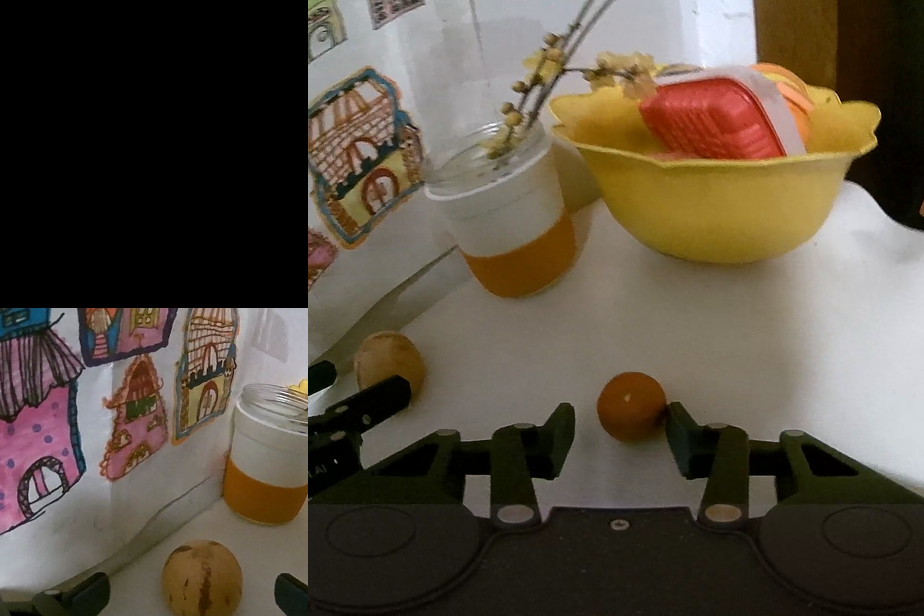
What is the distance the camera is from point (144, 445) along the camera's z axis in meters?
0.15

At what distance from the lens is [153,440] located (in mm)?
154

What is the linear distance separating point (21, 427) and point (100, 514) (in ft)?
0.20

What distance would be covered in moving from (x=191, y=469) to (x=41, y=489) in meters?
0.12

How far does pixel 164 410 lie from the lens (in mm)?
152

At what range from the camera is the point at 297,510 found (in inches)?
8.99

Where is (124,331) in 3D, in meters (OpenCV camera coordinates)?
(-0.014, -0.056, 0.111)

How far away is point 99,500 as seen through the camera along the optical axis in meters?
0.13

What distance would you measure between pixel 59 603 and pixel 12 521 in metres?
0.04

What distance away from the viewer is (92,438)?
121mm

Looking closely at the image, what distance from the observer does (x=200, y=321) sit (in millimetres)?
151

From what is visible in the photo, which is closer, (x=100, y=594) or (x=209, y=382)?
(x=100, y=594)

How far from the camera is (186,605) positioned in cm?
13.7

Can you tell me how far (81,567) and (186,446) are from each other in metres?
0.10

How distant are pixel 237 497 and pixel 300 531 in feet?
0.21

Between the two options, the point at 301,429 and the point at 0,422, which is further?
the point at 301,429

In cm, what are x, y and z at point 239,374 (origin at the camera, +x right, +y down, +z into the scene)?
(6.6, -7.1, 21.4)

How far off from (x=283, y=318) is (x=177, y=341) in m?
0.17

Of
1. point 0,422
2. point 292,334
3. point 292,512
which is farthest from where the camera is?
point 292,334

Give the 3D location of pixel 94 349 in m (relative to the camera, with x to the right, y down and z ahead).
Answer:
(-0.024, -0.045, 0.105)

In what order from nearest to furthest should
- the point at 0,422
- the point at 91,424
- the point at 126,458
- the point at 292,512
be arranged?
the point at 0,422
the point at 91,424
the point at 126,458
the point at 292,512

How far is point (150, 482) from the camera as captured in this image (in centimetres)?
16.7
